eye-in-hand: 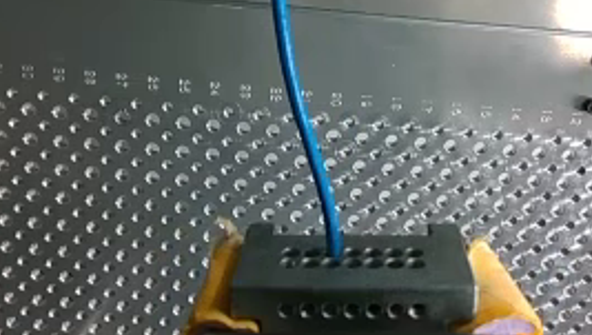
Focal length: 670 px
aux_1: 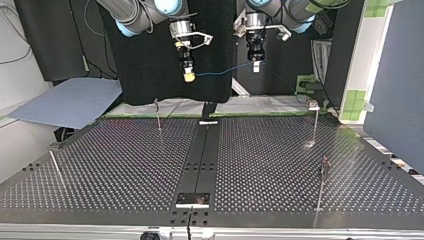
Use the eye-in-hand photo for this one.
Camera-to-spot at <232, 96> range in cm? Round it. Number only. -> 44
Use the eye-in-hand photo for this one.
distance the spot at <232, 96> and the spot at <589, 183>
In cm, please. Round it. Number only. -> 25
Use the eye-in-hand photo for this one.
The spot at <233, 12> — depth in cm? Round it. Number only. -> 42
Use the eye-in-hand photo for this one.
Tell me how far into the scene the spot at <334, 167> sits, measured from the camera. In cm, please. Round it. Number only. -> 45
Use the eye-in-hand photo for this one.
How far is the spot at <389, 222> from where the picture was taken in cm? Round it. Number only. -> 46
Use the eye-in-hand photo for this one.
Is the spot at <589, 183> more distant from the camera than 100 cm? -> no
